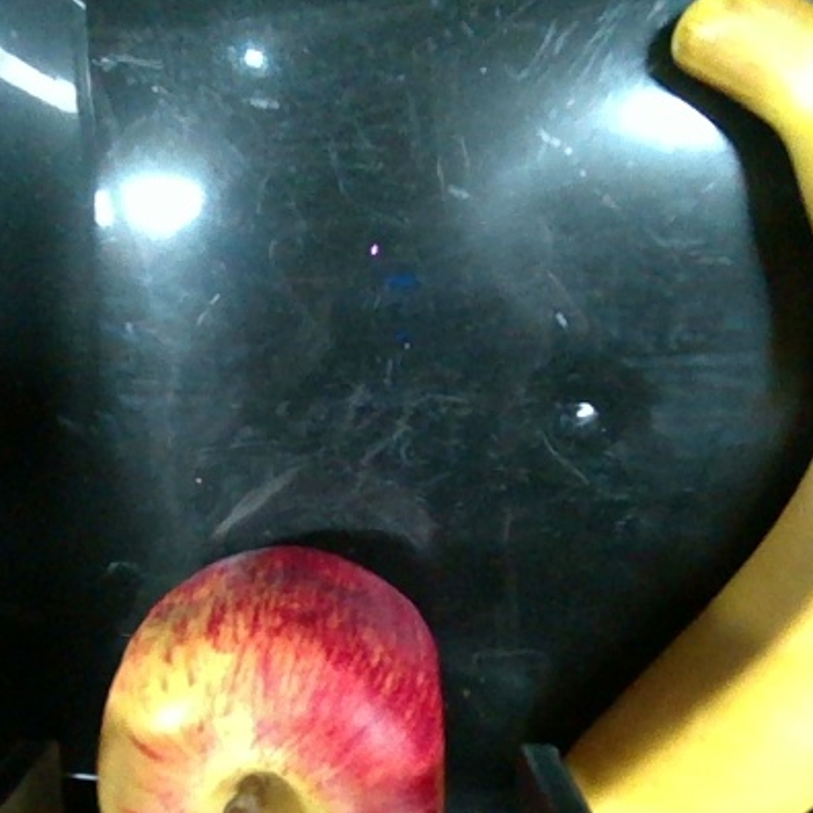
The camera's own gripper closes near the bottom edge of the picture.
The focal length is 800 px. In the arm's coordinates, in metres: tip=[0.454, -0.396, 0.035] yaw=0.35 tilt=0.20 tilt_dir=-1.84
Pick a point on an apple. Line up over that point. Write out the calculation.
Apple: pixel (274, 738)
Where the gripper would land: (287, 790)
Error right in the image ~ 0.004 m
Error up in the image ~ 0.028 m
Image right, in the arm's axes = (cos(yaw), sin(yaw)) = (cos(0.35), sin(0.35)) = (0.939, 0.343)
Image up, in the arm's axes = (-sin(yaw), cos(yaw)) = (-0.343, 0.939)
Move = error right * image right + error up * image up = 0.004 * (0.939, 0.343) + 0.028 * (-0.343, 0.939) = (-0.006, 0.028) m
New position = tip + move = (0.454, -0.396) + (-0.006, 0.028) = (0.448, -0.368) m
Distance to move = sqrt((-0.006)**2 + 0.028**2) = 0.029 m
Lined up before moving (within 0.02 m)? 0.029 >= 0.02, so no
